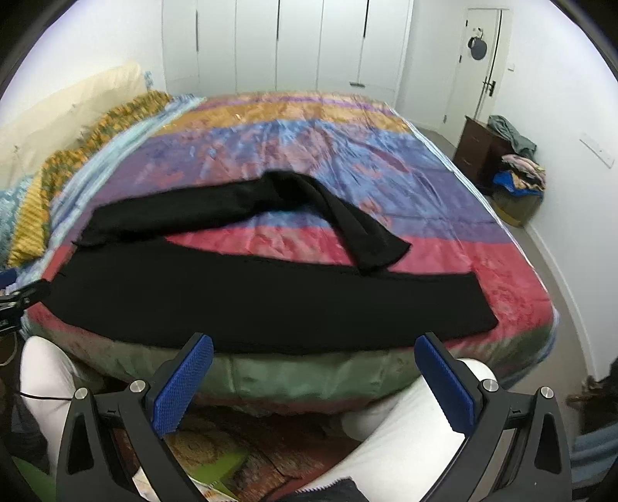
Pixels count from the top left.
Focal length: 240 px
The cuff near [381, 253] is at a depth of 39.9 cm.
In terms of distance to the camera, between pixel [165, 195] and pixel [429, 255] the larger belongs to pixel [165, 195].
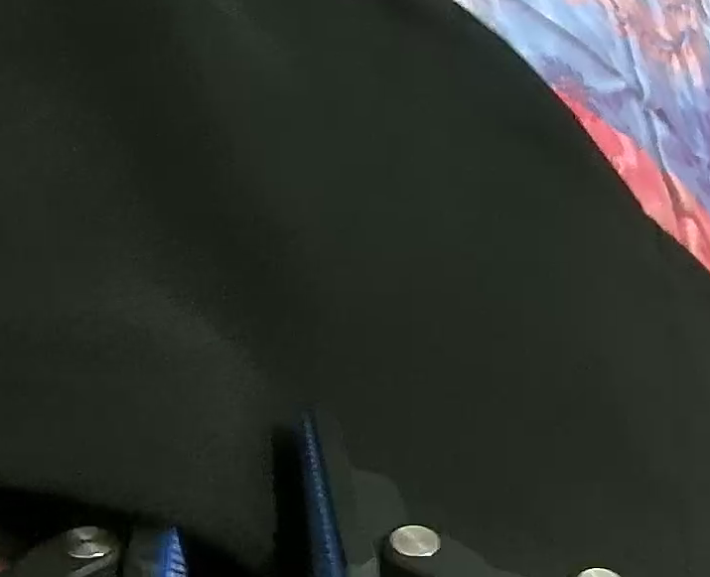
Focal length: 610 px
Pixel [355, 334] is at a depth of 14.9 cm.
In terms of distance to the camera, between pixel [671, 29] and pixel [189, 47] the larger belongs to pixel [671, 29].
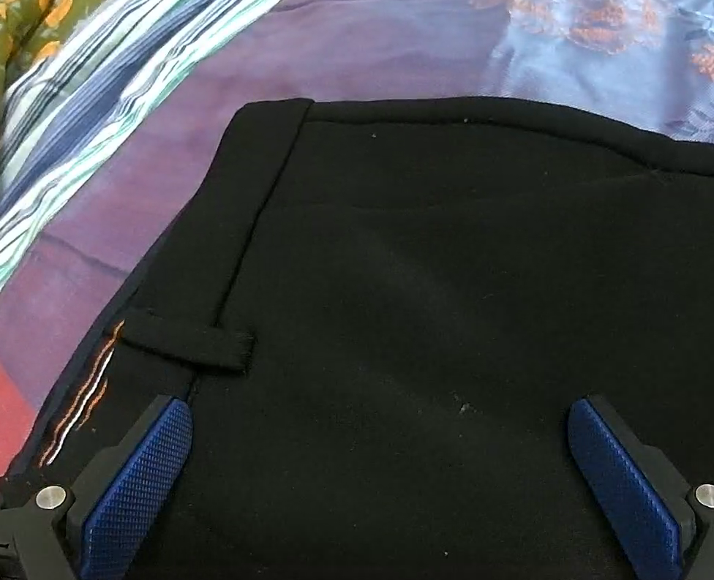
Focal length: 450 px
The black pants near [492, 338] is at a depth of 10.3 cm.
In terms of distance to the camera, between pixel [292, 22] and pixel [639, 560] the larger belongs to pixel [292, 22].
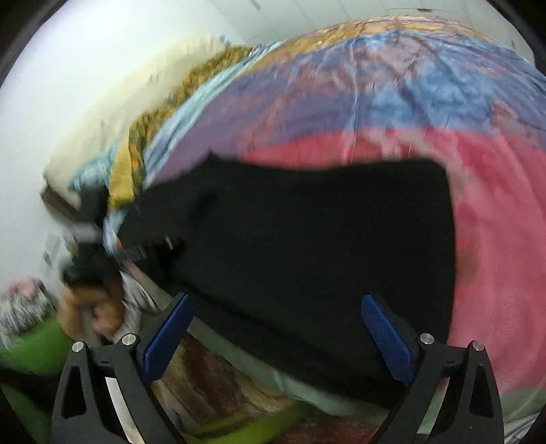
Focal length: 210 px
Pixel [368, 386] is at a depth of 8.8 cm.
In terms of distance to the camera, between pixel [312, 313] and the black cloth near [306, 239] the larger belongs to the black cloth near [306, 239].
